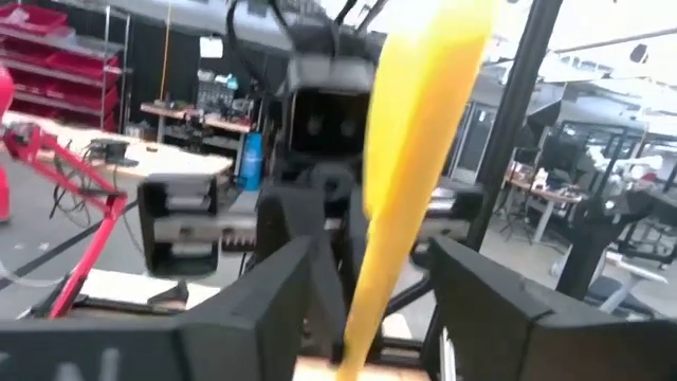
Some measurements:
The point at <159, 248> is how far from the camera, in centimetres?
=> around 17.9 centimetres
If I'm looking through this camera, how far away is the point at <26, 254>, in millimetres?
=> around 2130 millimetres
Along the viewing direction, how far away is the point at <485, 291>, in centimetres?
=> around 7.3 centimetres
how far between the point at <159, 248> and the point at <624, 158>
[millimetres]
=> around 5818 millimetres
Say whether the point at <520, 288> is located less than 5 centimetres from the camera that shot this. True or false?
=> false
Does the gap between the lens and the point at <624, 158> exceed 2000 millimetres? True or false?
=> true
